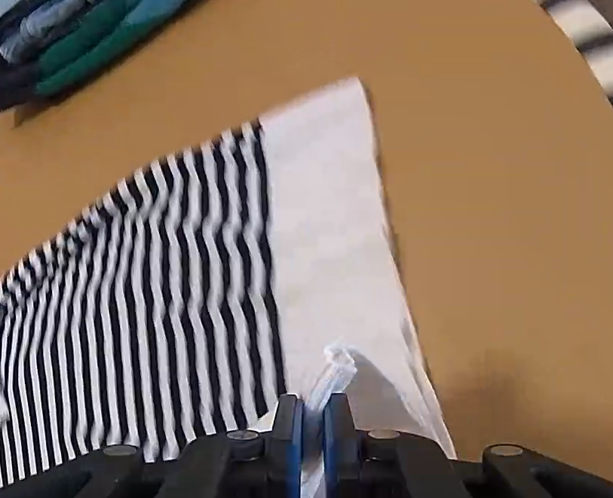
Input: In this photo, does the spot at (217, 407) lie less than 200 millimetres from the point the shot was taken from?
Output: No.
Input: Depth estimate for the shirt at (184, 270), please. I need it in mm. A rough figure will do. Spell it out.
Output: Three hundred thirty-four millimetres.
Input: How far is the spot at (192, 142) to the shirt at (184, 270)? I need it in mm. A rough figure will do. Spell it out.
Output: Ninety-eight millimetres.
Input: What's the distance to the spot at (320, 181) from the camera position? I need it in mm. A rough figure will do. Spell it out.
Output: Three hundred eighteen millimetres.
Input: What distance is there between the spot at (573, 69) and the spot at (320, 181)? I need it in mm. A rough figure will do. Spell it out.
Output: One hundred sixty-one millimetres.
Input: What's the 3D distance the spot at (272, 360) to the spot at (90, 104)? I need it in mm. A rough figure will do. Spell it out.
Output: Three hundred two millimetres.
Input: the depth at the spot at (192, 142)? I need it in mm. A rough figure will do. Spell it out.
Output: Three hundred seventy-nine millimetres.
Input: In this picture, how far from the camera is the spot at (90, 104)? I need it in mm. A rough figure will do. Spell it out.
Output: Four hundred fifty-six millimetres.
